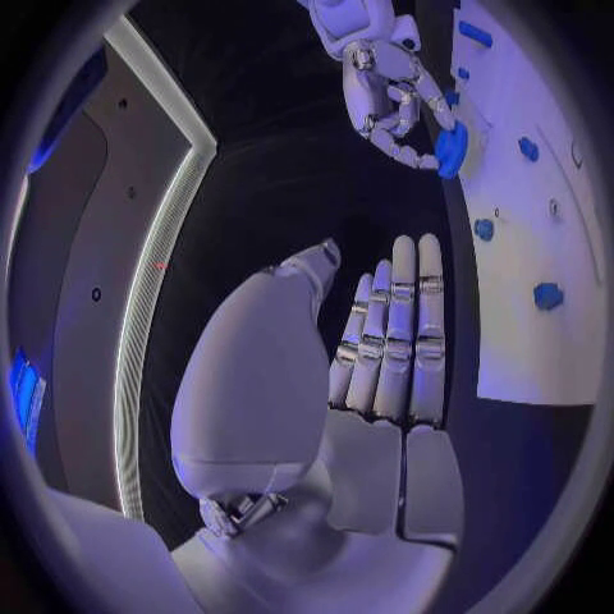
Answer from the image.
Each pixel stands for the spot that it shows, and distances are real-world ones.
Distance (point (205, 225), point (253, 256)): 50.2 cm.
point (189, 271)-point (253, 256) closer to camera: Point (253, 256).
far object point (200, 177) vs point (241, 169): Point (200, 177).
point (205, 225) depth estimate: 89.8 cm.
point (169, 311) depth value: 83.2 cm.
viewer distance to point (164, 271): 95.6 cm.
